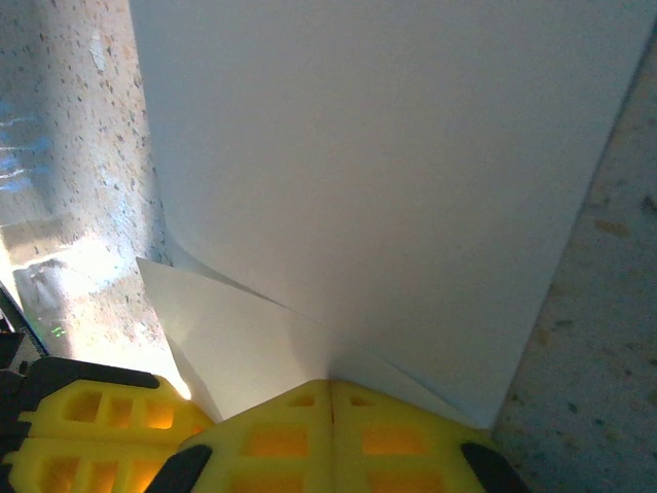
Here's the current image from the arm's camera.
The surface at [445, 220] is at a depth of six centimetres.
In camera coordinates, the surface at [57, 192] has a depth of eighteen centimetres.
The surface at [191, 39] lies at roughly eight centimetres from the camera.
The picture puts the surface at [539, 471] at a depth of six centimetres.
Measured from the camera, the farther of the surface at [92, 429] and the surface at [71, 177] is the surface at [71, 177].
The surface at [224, 132] has a depth from the camera of nine centimetres.
